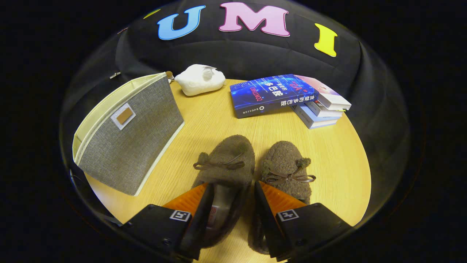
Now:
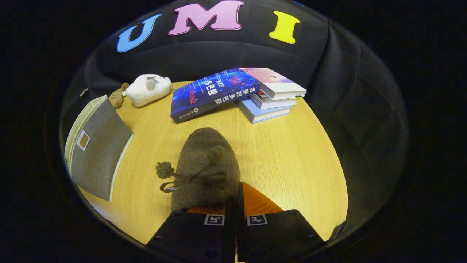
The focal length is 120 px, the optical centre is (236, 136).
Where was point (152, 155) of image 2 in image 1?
[212, 146]
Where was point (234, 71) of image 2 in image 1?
[290, 77]
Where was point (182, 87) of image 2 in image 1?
[240, 84]
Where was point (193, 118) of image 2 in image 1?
[255, 115]
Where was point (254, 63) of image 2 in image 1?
[301, 71]
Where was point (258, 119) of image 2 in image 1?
[315, 125]
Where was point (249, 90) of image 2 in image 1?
[309, 98]
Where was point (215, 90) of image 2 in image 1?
[280, 92]
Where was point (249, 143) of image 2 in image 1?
[309, 146]
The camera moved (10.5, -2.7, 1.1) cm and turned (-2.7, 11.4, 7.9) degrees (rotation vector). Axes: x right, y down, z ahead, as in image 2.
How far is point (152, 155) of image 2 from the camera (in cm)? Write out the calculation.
Same point in image 1: (212, 146)
Lens distortion: too large to triangulate
Depth ~ 24.8 cm
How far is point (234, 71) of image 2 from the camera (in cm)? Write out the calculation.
Same point in image 1: (290, 77)
Lens distortion: too large to triangulate
Depth ~ 38.7 cm
